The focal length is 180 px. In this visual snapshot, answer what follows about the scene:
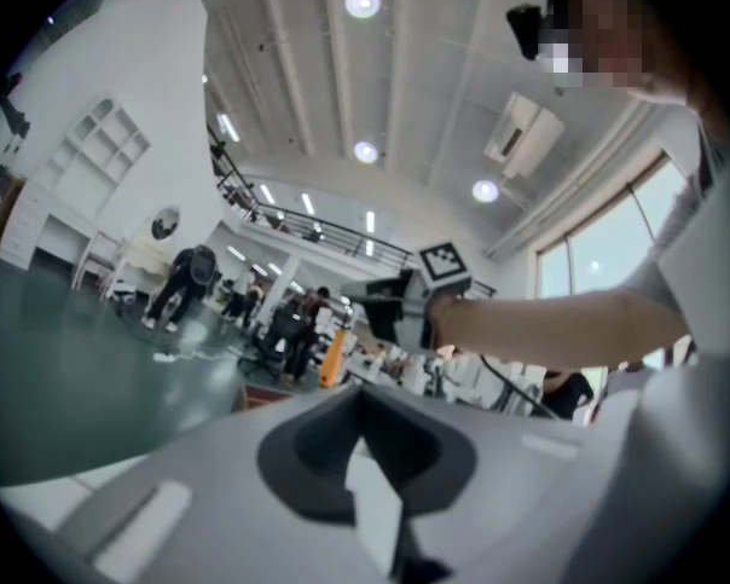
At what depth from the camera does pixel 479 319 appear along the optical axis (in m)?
0.20

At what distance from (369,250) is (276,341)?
3.47 m

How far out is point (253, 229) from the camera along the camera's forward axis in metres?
4.43

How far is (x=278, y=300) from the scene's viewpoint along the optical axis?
3.92m

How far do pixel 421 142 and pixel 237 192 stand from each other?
5100 mm

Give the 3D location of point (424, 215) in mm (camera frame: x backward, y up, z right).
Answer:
(-4717, 2108, 1662)

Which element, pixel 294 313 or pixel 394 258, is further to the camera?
pixel 394 258

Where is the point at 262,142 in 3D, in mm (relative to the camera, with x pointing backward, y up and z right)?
(-4924, 5473, -3631)

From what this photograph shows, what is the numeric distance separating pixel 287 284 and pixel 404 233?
3244 mm

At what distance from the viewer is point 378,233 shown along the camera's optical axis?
7.04 m

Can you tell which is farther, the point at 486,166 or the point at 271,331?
the point at 486,166

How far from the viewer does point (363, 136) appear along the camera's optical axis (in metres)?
4.33

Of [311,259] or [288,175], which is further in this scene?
[288,175]

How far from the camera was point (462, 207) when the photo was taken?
4.71 metres

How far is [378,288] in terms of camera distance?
0.26 metres

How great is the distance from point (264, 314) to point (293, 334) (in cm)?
209.8

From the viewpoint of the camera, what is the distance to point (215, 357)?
1.82 m

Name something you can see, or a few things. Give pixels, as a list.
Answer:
- raised screwdriver (330,358)
